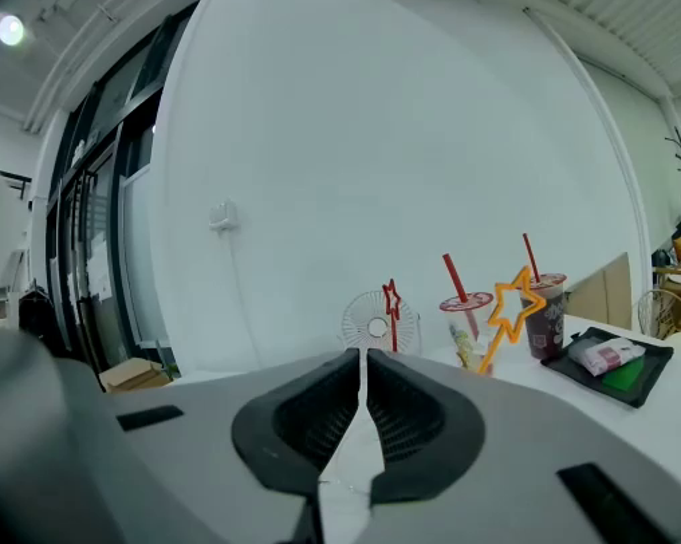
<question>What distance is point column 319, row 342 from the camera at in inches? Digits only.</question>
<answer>23.5</answer>
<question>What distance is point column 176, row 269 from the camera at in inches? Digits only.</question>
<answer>25.9</answer>
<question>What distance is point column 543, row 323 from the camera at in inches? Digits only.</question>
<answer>9.1</answer>
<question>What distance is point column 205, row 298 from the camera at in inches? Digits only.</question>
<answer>25.4</answer>
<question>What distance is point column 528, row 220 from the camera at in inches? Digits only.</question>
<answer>19.4</answer>
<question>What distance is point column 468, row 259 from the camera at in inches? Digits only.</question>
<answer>20.8</answer>
